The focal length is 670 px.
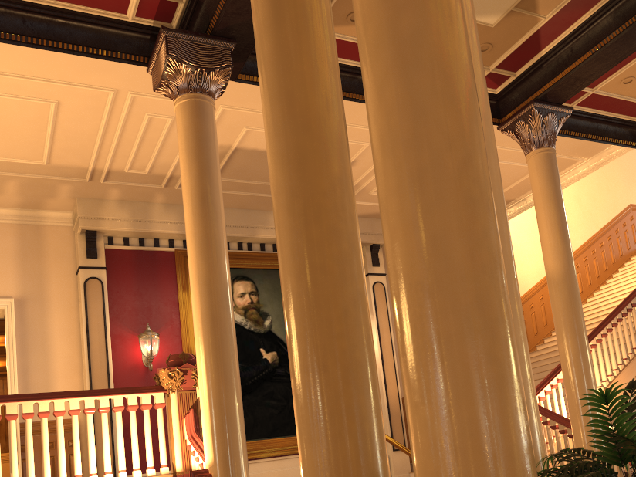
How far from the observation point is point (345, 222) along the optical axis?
2.75 m

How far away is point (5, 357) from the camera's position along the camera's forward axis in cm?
1287

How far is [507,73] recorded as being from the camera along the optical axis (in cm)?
815

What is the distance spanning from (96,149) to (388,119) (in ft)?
25.0

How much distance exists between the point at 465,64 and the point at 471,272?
66cm

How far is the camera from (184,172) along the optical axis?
6.24m

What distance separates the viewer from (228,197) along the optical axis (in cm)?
1093

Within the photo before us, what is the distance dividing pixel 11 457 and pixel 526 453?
5512 mm

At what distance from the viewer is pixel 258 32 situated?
10.2 feet

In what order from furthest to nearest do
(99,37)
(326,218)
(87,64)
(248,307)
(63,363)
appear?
(248,307), (63,363), (87,64), (99,37), (326,218)

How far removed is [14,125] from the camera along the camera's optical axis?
8.41 m

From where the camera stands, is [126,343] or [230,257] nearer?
[126,343]

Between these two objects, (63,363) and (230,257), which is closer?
(63,363)

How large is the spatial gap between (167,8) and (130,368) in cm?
548

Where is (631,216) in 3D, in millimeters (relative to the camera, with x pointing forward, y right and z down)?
(16639, 7849, -581)

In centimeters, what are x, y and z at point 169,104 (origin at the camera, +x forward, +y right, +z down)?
(832, -172, -150)

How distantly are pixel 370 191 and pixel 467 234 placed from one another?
9452 millimetres

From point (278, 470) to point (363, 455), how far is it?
8.58 metres

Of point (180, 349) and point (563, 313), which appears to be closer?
point (563, 313)

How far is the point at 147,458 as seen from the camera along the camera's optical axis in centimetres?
640

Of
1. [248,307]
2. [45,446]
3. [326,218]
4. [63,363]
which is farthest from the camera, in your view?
[248,307]

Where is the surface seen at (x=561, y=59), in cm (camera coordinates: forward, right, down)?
(780, 270, -198)

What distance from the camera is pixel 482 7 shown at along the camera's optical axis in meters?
7.02
